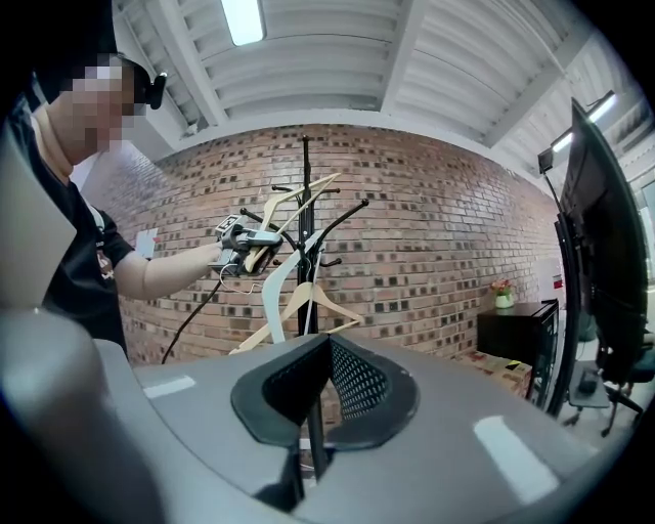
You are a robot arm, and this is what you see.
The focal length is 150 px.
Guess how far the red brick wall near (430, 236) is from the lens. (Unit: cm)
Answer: The depth is 77.9 centimeters.
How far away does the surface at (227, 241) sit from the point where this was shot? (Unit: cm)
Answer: Approximately 32.6 centimeters.
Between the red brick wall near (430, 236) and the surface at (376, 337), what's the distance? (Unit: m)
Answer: About 0.616 meters, straight-line.
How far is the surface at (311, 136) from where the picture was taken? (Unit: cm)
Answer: 90.5 centimeters from the camera.
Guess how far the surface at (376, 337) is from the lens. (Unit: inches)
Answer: I'd estimate 26.3 inches.
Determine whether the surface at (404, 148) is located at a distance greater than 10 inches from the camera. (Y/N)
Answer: Y
